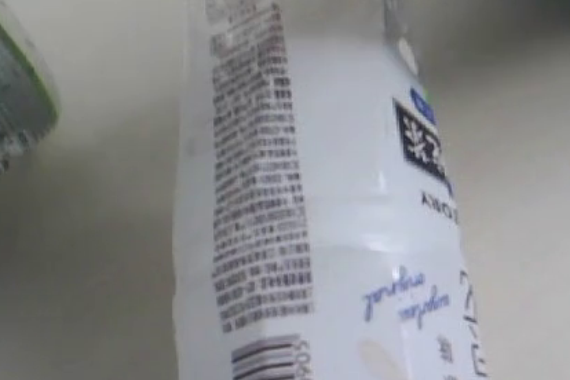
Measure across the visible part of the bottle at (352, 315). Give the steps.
Physical span ≈ 5.8 cm
Edges: (176, 322), (475, 311)
Apparent span = sqrt((475 - 176)^2 + (322 - 311)^2) = 299 px
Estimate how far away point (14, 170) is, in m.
0.197
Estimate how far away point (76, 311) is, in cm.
17.8
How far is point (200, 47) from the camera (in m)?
0.151
